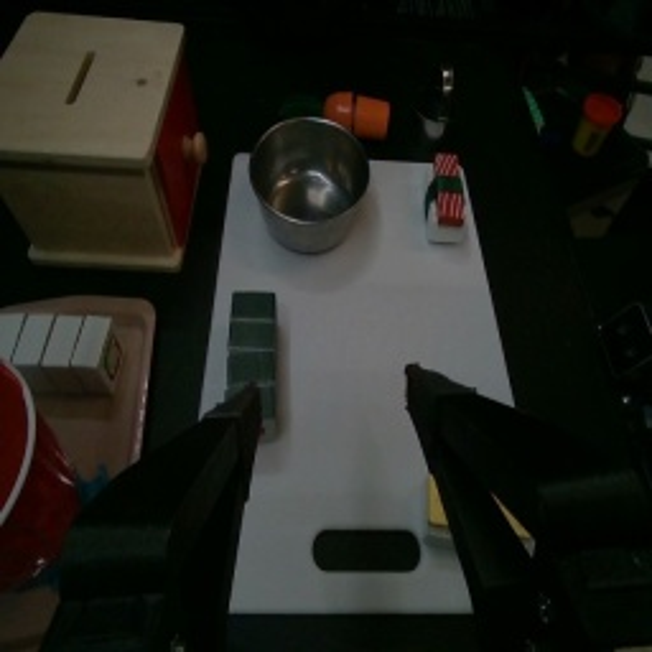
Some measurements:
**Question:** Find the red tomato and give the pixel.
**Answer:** no red tomato visible

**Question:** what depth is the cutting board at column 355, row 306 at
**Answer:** 384 millimeters

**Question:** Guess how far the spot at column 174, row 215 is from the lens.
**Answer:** 374 millimeters

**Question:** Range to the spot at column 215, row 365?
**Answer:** 353 millimeters

